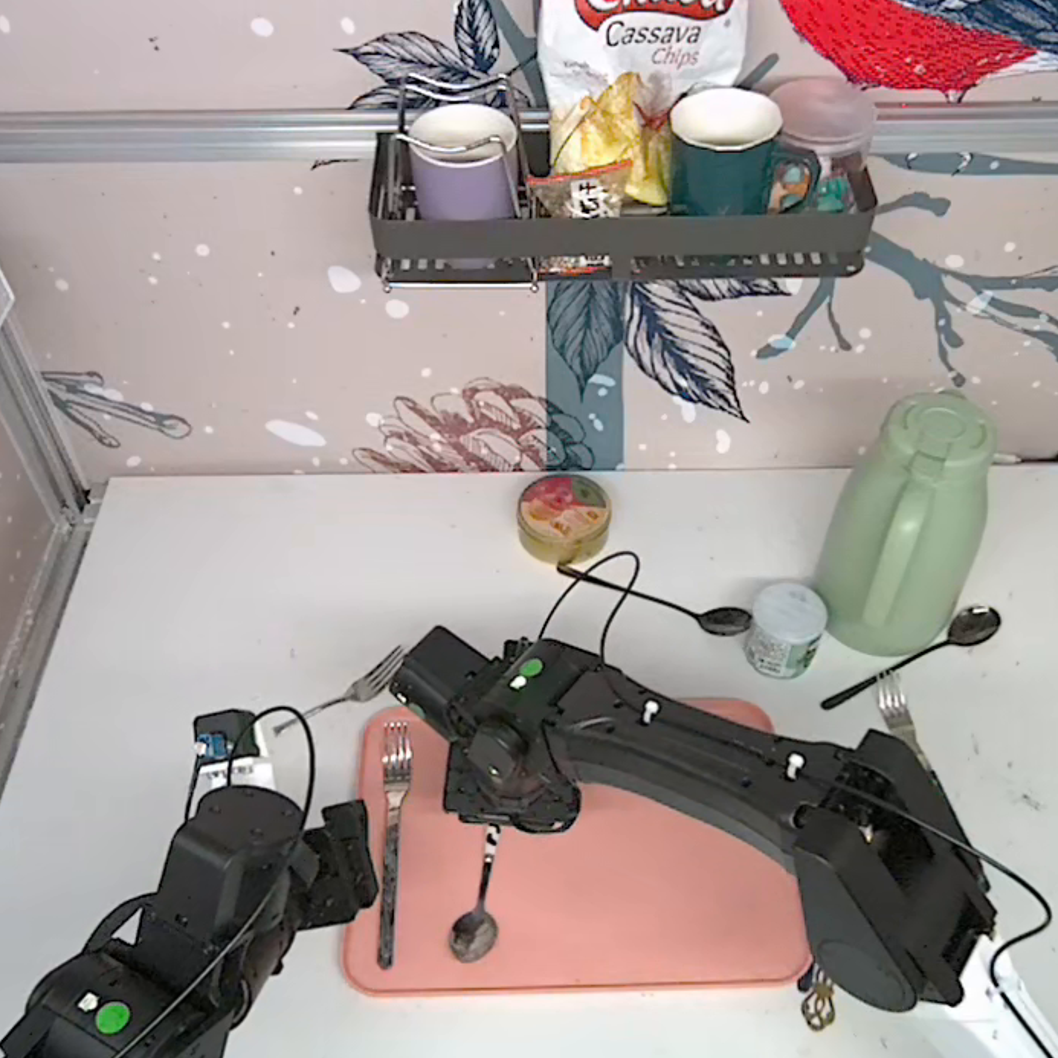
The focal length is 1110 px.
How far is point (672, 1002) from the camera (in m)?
0.869
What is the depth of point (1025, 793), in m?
0.988
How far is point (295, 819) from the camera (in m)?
0.593
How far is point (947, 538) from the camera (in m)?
0.952
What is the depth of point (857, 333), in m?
1.182
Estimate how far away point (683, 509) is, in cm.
121.0
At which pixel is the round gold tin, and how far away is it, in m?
(562, 521), 1.158 m
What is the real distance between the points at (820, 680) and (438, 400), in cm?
50.1
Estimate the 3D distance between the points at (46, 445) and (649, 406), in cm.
65.6
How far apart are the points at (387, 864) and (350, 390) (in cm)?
52.5
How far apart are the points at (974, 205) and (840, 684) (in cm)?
47.7
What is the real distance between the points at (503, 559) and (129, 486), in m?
0.435
